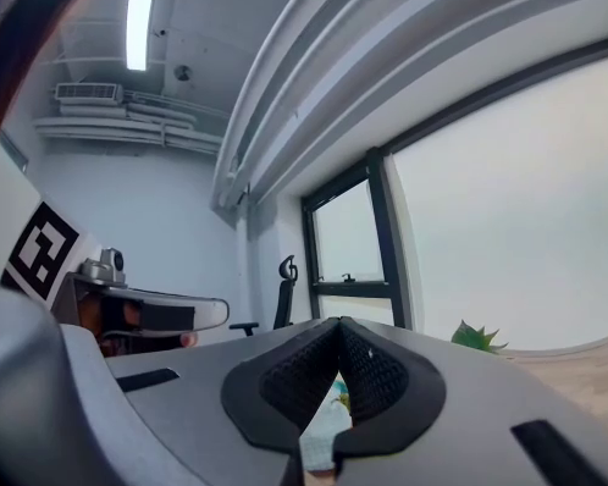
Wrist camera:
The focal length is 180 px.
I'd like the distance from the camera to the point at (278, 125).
The point at (278, 125) sits about 105.3 cm away.
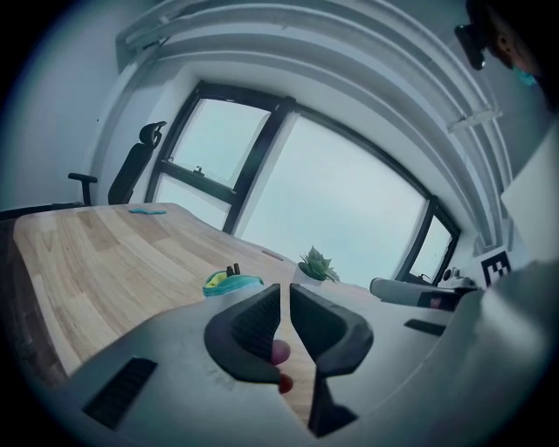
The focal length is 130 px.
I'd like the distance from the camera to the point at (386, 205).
The point at (386, 205) sits about 97.7 cm away.
